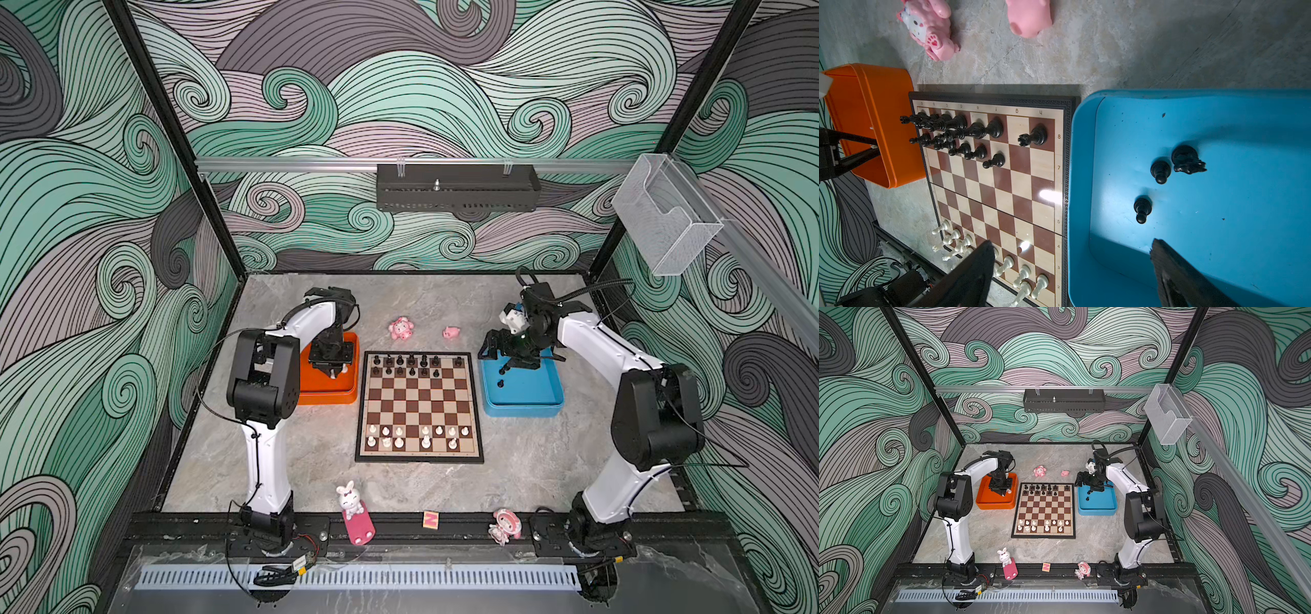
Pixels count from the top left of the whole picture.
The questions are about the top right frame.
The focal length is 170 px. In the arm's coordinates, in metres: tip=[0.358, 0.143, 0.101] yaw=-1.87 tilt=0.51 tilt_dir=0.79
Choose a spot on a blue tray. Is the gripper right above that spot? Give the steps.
Blue tray: pixel (1244, 128)
Spot straight below the gripper: (1109, 184)
Offset right in the picture ≈ 0.092 m
Offset up in the picture ≈ 0.058 m
Picture right, in the arm's axes = (cos(yaw), sin(yaw)) = (cos(-1.87), sin(-1.87)) = (-0.295, -0.956)
Picture up, in the arm's axes = (-sin(yaw), cos(yaw)) = (0.956, -0.295)
Move = offset right * picture right + offset up * picture up = 0.092 * (-0.295, -0.956) + 0.058 * (0.956, -0.295) = (0.028, -0.105) m
New position = tip + move = (0.358, 0.143) + (0.028, -0.105) = (0.386, 0.038) m
Distance to move = sqrt(0.028^2 + (-0.105)^2) = 0.109 m
Lined up (within 0.02 m)? 0.109 >= 0.02, so no
